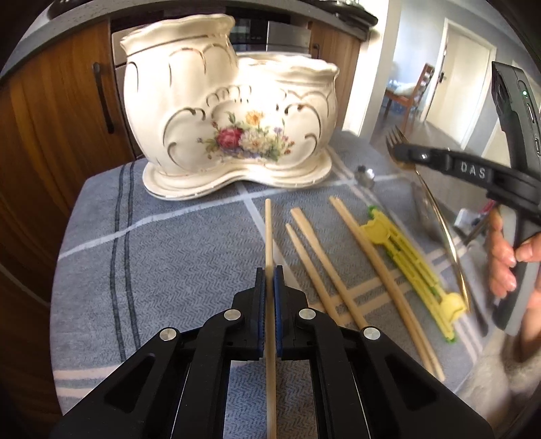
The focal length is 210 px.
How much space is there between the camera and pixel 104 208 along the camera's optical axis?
0.556 ft

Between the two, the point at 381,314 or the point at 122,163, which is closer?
the point at 381,314

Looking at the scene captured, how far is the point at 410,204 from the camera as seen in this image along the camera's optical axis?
205 millimetres

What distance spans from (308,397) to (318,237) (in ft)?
0.396

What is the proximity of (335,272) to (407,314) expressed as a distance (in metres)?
0.069

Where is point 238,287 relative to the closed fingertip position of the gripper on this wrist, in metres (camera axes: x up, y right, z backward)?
(-0.009, -0.022, -0.004)

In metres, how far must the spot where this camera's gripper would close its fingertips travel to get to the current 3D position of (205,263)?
0.049

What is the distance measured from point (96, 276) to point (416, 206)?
331mm

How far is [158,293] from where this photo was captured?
125mm

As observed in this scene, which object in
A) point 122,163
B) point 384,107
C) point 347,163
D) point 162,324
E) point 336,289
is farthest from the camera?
point 384,107

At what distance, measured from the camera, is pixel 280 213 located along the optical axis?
18.2 centimetres

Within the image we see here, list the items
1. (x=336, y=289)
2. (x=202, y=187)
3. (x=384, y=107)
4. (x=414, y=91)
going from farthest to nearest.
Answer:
(x=384, y=107) → (x=414, y=91) → (x=202, y=187) → (x=336, y=289)

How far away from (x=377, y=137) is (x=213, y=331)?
1.936m

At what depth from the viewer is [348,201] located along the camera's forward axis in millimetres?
198

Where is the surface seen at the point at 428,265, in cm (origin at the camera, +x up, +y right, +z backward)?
(-3.9, 14.8, -15.2)

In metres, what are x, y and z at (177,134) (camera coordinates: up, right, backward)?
(0.058, -0.061, -0.118)

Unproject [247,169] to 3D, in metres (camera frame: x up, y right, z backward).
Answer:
(0.047, -0.020, -0.176)

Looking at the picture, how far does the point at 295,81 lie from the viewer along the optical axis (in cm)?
11.3

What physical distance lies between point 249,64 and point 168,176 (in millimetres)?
109

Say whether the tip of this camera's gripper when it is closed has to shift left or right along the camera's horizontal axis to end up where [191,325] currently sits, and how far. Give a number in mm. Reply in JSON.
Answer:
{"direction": "left", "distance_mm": 50}

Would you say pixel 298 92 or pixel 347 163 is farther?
pixel 347 163

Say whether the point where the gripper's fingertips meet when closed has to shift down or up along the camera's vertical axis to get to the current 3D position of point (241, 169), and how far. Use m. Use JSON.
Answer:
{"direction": "up", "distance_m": 0.081}

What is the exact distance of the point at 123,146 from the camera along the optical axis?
335mm

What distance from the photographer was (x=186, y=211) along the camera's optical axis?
0.176 m

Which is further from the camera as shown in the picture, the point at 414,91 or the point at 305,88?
the point at 414,91

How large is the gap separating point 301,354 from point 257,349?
1.6cm

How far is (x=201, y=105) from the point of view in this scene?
0.110 metres
